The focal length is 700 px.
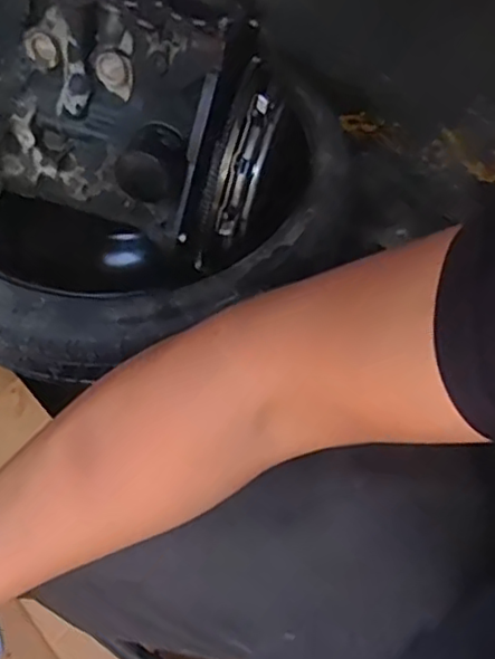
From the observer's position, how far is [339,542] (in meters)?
0.442

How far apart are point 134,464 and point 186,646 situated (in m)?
0.224

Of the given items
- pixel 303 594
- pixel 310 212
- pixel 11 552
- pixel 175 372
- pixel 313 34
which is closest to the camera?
pixel 175 372

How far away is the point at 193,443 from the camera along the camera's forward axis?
30.7 centimetres

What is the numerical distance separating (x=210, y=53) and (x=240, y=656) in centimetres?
62.2

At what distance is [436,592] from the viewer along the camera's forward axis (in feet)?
1.390

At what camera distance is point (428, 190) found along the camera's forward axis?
45.32 inches

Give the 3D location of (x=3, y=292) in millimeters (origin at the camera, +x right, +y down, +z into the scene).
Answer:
(-296, -46, 839)

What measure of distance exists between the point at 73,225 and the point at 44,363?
9.86 inches

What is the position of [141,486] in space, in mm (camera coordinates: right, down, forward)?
(-50, 74, 321)

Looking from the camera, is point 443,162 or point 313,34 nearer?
point 443,162

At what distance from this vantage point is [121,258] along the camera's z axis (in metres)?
1.022

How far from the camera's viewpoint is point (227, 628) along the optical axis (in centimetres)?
46.3

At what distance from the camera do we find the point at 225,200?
86.5 centimetres

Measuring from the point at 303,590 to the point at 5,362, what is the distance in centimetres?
56.4

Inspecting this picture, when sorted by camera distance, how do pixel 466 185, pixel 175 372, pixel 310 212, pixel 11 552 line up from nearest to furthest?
pixel 175 372, pixel 11 552, pixel 310 212, pixel 466 185

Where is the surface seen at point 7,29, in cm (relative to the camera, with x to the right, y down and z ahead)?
(-28.3, -35.1, 83.6)

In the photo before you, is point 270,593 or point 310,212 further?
point 310,212

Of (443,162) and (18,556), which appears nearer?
(18,556)

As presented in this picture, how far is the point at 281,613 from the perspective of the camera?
45.5cm

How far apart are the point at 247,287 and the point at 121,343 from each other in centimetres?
16.9

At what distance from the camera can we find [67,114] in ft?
2.878

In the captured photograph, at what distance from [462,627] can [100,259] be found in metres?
0.745
